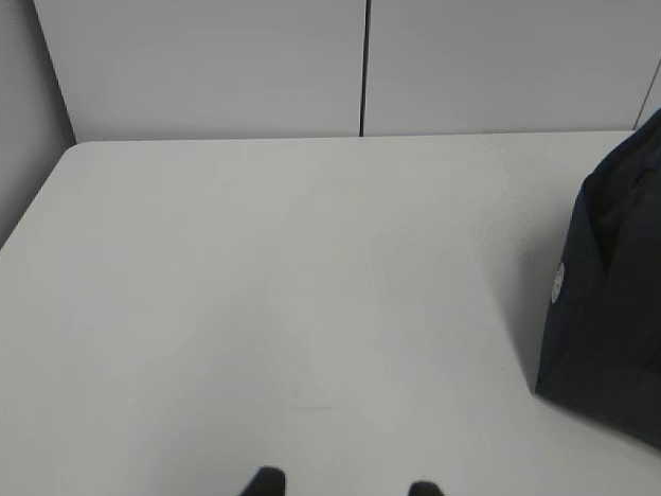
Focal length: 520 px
> If I drew a straight line from pixel (111, 450) to the grey side panel seen at (19, 140), how long would it be (mm)? Roughly is fine. Don't use digits.
four hundred four millimetres
> Is pixel (111, 450) at a shallower depth than pixel (239, 73)?
yes
> Straight-line distance, pixel (236, 157) to pixel (497, 60) (mm)? Roughly is fine. Don't use digits.
three hundred fifty-two millimetres
> Distance of the grey side panel seen at (19, 140) from the lens (mm)? Roughly is fine. Don't use digits.
six hundred millimetres
> what is distance of pixel (138, 72) to the camera
Report lengths in mm. Roughly is fine. Don't use digits.
six hundred forty-two millimetres
> How far is pixel (627, 422) from pixel (239, 73) (mm)? Roughly is fine. Don't use digits.
five hundred forty-four millimetres
> Between pixel (236, 157) and pixel (627, 422), which is nearer the lens?
pixel (627, 422)
